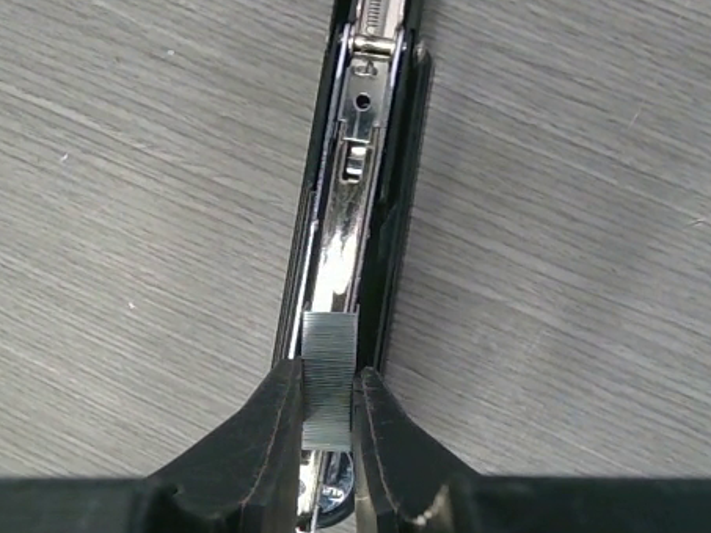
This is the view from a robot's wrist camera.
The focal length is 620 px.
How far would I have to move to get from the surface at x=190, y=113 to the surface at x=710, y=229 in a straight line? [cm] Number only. 16.0
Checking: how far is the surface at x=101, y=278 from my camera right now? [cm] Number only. 20.2
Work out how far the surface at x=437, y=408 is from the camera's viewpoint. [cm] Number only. 19.3
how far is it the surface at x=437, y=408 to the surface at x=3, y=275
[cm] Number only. 15.3
